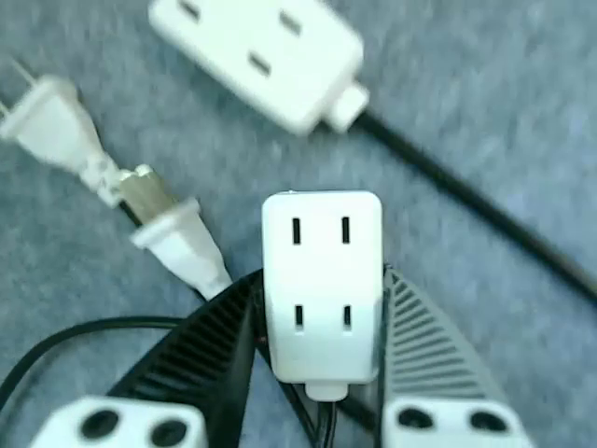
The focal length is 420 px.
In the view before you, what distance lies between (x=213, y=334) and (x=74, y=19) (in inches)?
3.73

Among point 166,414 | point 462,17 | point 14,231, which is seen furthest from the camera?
point 14,231

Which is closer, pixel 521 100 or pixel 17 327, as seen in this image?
pixel 521 100

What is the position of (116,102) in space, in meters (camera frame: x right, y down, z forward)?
(-0.052, -0.035, 0.120)

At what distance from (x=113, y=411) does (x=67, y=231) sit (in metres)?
0.073

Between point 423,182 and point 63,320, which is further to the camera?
point 63,320

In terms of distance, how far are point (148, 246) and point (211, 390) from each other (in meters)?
0.053

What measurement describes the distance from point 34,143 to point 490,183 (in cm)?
12.8

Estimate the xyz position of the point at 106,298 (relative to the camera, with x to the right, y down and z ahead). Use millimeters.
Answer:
(-59, 23, 131)

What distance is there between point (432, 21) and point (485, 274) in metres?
0.067

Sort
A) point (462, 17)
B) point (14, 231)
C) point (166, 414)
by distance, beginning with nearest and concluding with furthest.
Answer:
point (166, 414)
point (462, 17)
point (14, 231)

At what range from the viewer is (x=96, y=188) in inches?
4.87

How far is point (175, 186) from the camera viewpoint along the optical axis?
0.122 m

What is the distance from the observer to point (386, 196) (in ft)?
0.377

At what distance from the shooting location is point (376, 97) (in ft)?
0.360

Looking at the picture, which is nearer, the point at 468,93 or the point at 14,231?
the point at 468,93

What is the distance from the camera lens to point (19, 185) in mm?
128

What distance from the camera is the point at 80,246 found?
0.425 ft

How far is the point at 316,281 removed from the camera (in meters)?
0.113

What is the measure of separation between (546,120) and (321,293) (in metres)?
0.071

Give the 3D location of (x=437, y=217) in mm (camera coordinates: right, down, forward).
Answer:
(38, -2, 113)

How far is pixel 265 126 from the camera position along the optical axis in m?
0.116

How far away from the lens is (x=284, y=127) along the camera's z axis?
11.6cm
